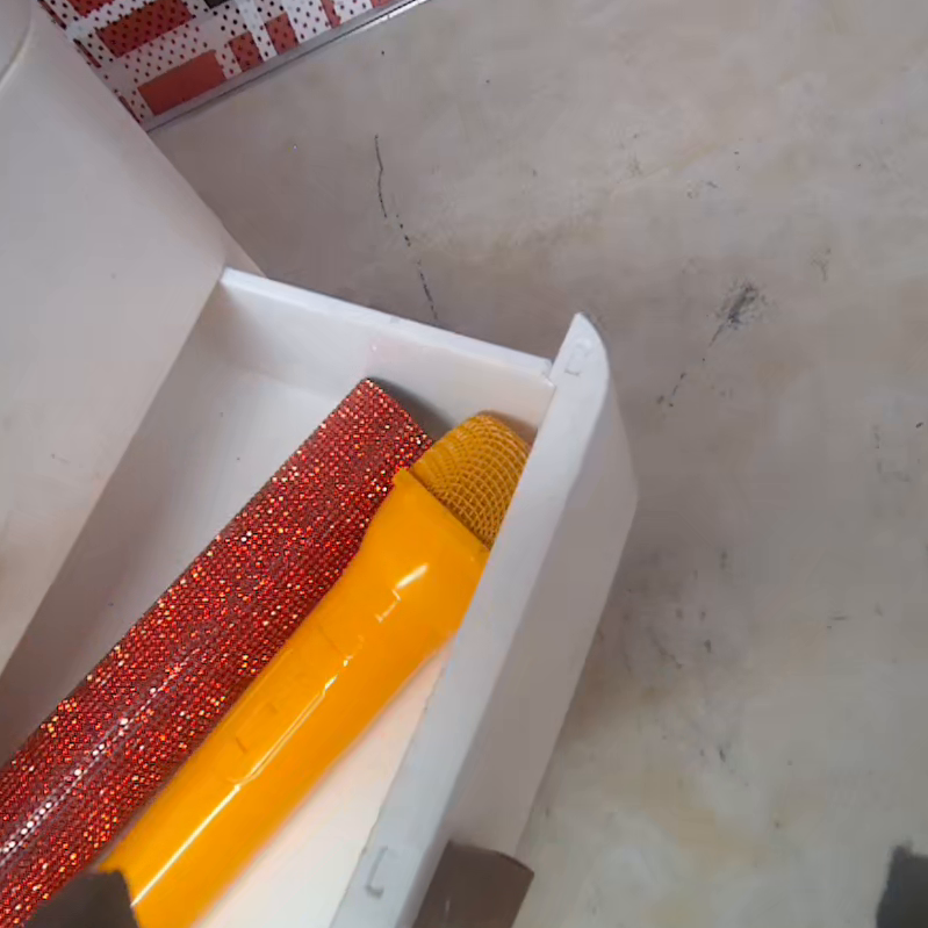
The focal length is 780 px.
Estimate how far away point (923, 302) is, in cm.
33.8
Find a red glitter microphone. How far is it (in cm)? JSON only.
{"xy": [93, 764], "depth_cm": 23.0}
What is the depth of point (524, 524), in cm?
18.9
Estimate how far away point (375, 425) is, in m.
0.252
